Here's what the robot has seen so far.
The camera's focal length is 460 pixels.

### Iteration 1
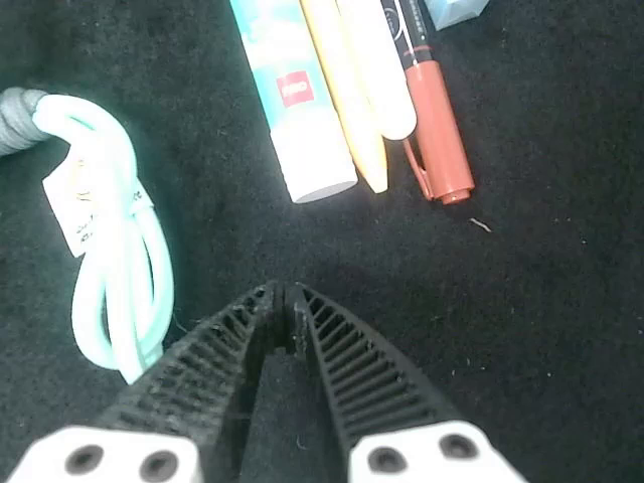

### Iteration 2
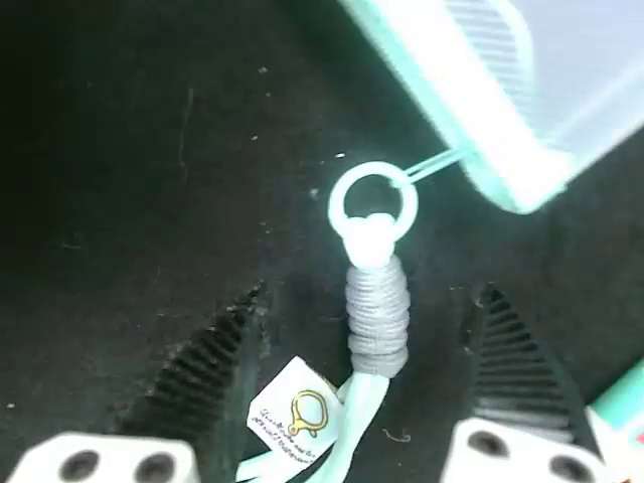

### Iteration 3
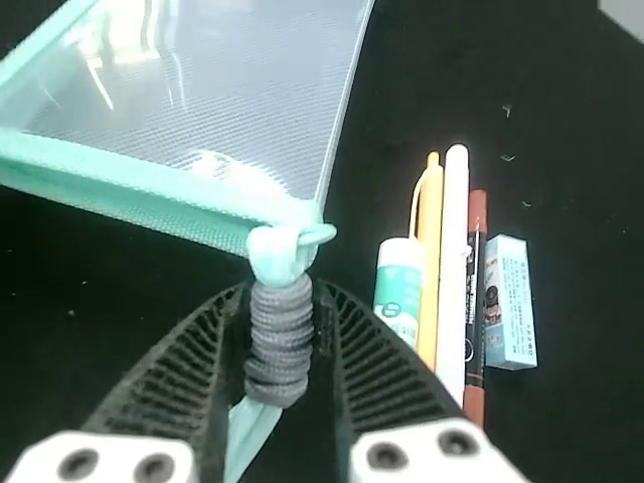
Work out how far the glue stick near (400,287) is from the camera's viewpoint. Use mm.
191
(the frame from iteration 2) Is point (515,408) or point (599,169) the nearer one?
point (515,408)
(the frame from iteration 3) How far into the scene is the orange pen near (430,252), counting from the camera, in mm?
216
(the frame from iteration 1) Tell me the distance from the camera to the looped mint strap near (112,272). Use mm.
136
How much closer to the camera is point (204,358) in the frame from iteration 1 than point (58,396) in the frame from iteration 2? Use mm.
49
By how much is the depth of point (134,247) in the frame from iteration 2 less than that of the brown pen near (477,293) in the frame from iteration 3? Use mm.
83
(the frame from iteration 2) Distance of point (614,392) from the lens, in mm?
141
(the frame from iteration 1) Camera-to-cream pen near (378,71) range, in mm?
136
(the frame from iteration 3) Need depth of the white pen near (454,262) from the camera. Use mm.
215
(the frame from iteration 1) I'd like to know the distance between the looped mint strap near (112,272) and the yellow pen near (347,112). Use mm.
85
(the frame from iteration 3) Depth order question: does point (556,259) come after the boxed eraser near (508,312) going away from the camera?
Yes
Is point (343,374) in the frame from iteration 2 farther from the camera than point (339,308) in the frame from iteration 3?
Yes
